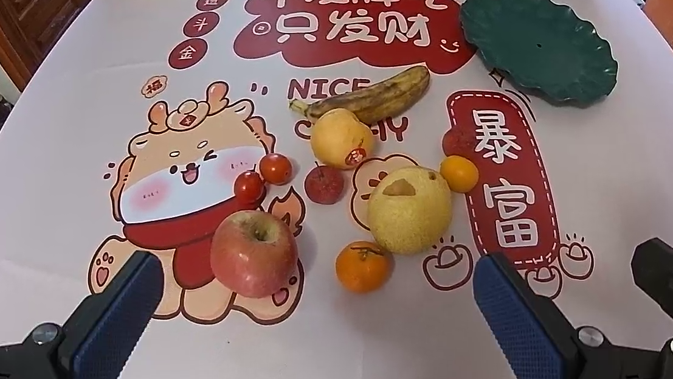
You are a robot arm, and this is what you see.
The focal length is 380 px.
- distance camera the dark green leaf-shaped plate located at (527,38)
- About 443 millimetres.
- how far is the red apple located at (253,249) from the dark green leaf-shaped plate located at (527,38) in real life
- About 448 millimetres.
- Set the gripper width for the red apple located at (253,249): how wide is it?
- About 63 millimetres.
